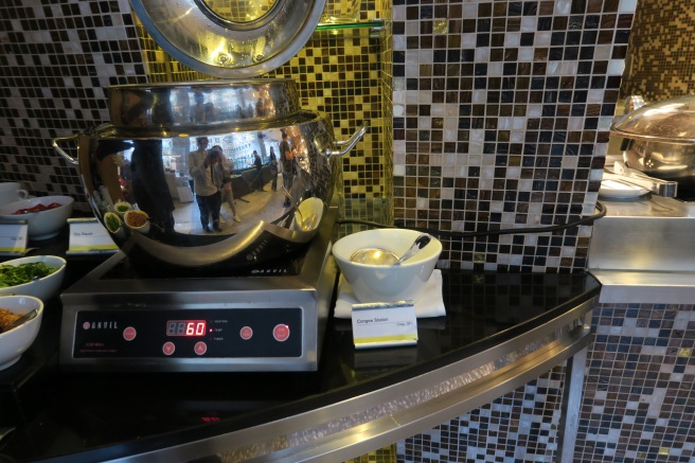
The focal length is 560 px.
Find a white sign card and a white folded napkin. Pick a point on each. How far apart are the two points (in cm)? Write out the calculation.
White sign card: at (385, 324), depth ~ 78.8 cm
White folded napkin: at (421, 301), depth ~ 88.0 cm
Offset across the image ~ 6.6 cm
Depth offset = 88.0 - 78.8 = 9.2 cm
Total distance = sqrt(offset across the image**2 + depth offset**2) = sqrt(6.6**2 + 9.2**2) = 11.3 cm
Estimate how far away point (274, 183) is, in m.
0.775
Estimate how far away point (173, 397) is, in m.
0.714
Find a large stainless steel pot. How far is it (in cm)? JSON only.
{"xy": [170, 143], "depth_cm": 71.7}
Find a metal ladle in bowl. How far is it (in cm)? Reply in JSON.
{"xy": [389, 254], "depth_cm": 89.0}
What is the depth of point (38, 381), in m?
0.712
